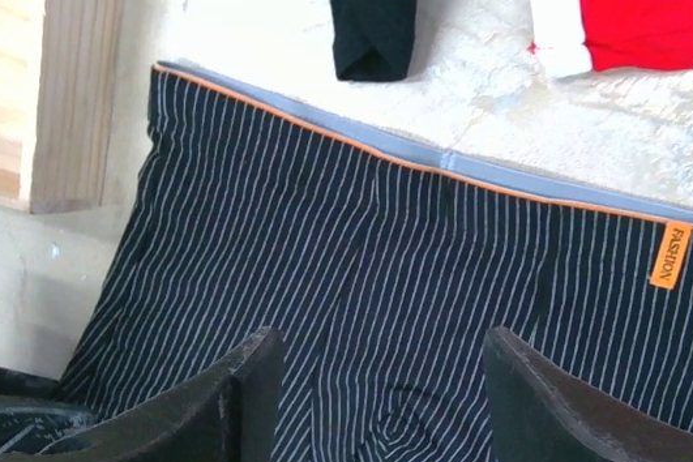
1. Am I, at my fingertips, closer than 200 mm to the finely striped underwear?
(1) No
(2) Yes
(2)
2. How far forward, along the gripper's axis, is the cloth at (668, 13) from the tips of the jaws?
(1) 143 mm
(2) 292 mm
(1)
3. How far apart sideways are the gripper tips and the cloth at (668, 13), and in what direction?
(1) 114 mm right
(2) 114 mm left
(1)
